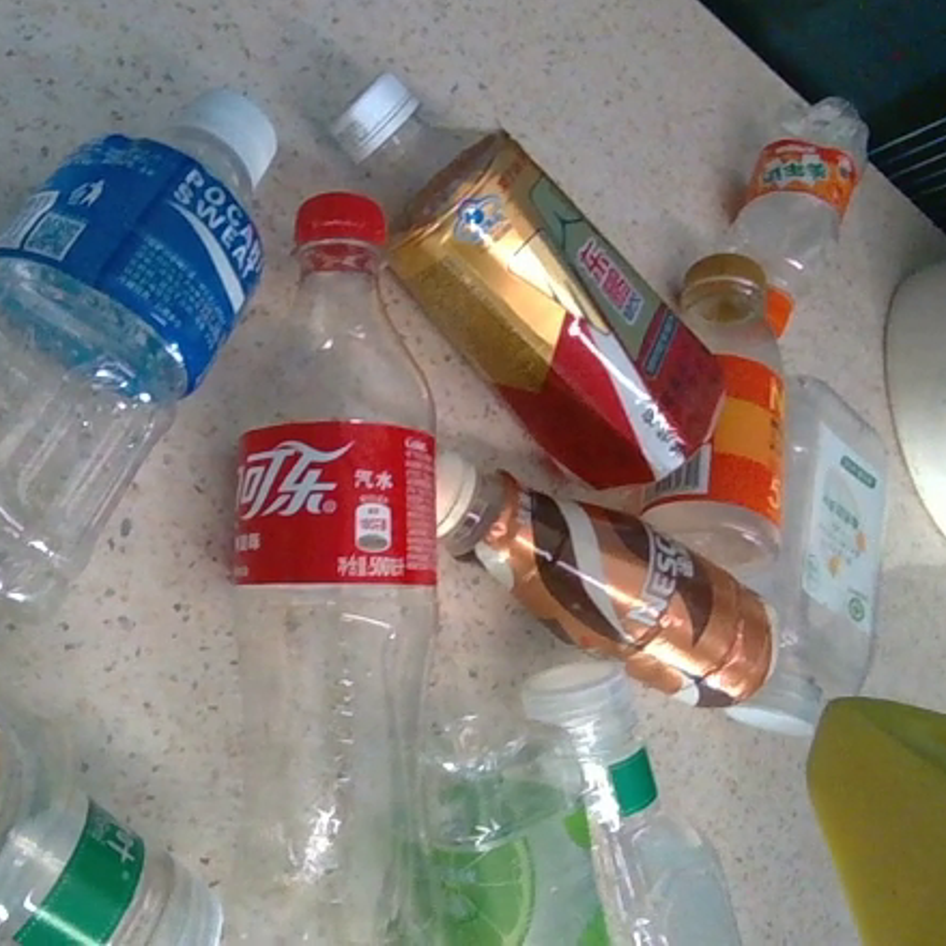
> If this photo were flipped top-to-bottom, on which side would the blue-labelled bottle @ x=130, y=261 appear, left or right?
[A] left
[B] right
[A]
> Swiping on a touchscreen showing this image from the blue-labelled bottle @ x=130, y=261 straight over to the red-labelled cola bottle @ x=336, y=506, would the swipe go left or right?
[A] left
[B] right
[B]
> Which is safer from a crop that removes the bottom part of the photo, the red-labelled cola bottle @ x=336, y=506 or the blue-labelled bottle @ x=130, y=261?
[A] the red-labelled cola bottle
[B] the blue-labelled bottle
[B]
